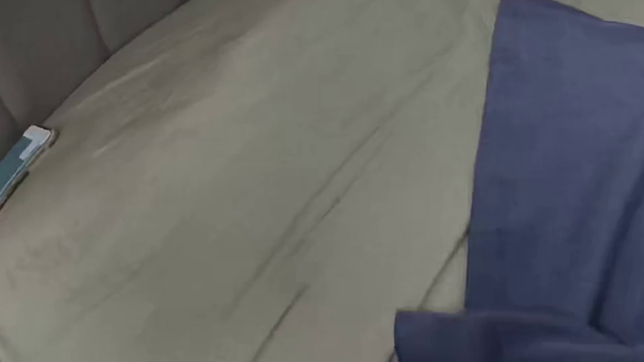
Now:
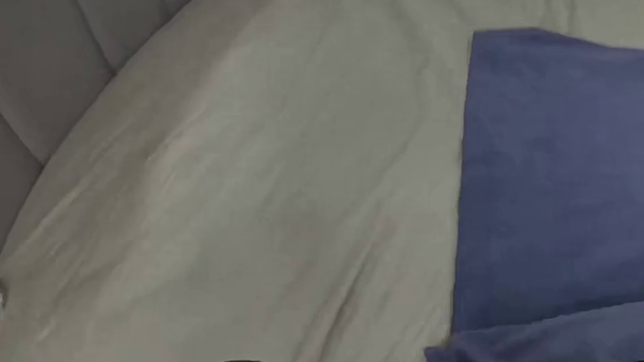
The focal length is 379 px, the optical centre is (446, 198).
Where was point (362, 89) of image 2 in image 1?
[413, 18]
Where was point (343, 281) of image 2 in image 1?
[396, 110]
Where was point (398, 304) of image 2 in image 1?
[438, 125]
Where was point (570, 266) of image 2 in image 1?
[568, 122]
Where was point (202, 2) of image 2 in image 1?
out of view
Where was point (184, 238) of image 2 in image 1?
[260, 85]
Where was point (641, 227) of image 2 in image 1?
[622, 113]
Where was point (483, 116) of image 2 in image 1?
[506, 41]
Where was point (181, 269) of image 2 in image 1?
[256, 101]
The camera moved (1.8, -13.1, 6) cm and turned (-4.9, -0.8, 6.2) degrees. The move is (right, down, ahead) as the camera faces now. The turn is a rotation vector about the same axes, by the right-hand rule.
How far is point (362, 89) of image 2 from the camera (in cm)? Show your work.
Match in image 1: (413, 18)
Lens distortion: too large to triangulate
Depth by eye ≈ 30.4 cm
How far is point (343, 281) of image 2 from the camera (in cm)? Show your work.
Match in image 1: (396, 110)
Lens distortion: small
Corrected for the turn = (396, 110) rotated by (4.9, 0.8, -6.2) degrees = (389, 81)
Shift in y = 81 − 281 = -200 px
Pixels from centre = 81 − 198 = -117 px
Depth = (focal length × move down − pixels from centre × move ahead) / shift = (379 × (-13.1) − (-117) × 6) / (-200) = (-4964.9 − (-702)) / (-200) = -4262.9 / (-200) = 21.3 cm
